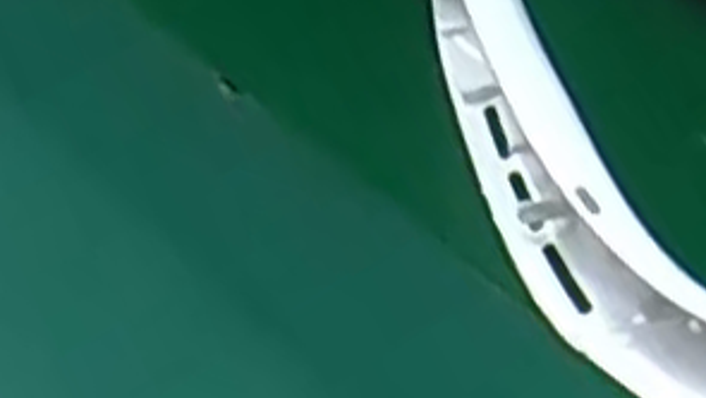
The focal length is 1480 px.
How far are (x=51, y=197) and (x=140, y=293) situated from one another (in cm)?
4.6

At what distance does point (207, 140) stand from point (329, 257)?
0.05 m

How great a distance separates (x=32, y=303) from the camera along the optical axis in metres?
0.41

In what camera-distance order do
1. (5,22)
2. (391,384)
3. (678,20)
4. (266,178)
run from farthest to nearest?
(678,20) → (5,22) → (266,178) → (391,384)

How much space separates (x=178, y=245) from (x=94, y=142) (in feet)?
0.16

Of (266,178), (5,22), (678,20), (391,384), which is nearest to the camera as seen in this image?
(391,384)

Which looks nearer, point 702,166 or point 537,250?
point 537,250

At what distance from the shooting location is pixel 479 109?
42.5cm

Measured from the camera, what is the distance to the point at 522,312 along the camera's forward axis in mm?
367

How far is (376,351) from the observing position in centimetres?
35.9

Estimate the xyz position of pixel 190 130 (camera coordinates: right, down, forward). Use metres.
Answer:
(-0.045, -0.019, 0.412)

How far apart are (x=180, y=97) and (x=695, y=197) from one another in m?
0.35

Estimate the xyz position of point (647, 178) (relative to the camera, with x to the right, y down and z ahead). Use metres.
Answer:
(0.138, -0.009, 0.686)

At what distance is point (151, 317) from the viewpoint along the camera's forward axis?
0.39 m

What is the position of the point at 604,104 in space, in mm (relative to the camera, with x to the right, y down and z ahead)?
(113, -42, 659)

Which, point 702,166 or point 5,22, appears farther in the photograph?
point 702,166

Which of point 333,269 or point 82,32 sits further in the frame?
point 82,32

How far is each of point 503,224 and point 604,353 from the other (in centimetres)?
4.9

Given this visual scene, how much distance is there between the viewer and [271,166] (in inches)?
15.89

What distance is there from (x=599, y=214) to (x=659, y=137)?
35.5 cm

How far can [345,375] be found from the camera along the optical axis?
1.168 ft

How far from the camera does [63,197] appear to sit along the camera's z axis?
420mm

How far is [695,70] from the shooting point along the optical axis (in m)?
0.68
